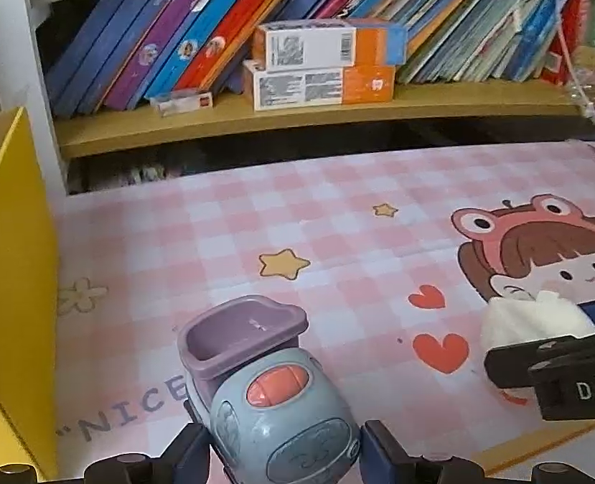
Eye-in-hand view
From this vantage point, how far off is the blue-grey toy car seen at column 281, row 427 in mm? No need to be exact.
126
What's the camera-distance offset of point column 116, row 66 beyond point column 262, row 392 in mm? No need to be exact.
365
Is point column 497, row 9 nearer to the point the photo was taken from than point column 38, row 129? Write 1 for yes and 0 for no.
0
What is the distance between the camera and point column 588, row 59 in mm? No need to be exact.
644
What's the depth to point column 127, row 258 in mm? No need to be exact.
378
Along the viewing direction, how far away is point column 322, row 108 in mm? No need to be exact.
519
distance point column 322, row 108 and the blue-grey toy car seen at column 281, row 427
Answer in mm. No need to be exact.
433
